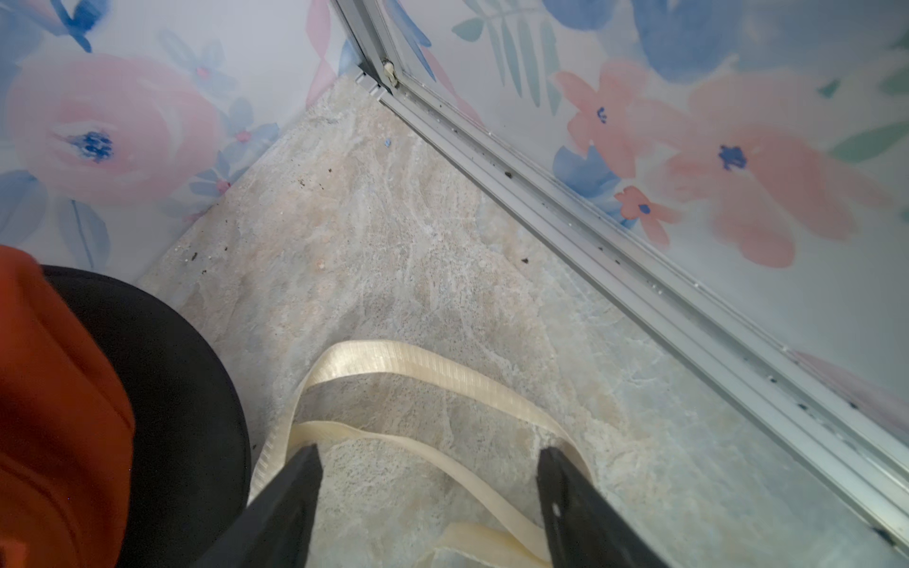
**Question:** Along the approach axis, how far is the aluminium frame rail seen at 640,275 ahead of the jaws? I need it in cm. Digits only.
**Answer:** 14.7

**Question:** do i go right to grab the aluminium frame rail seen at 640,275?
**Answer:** Yep.

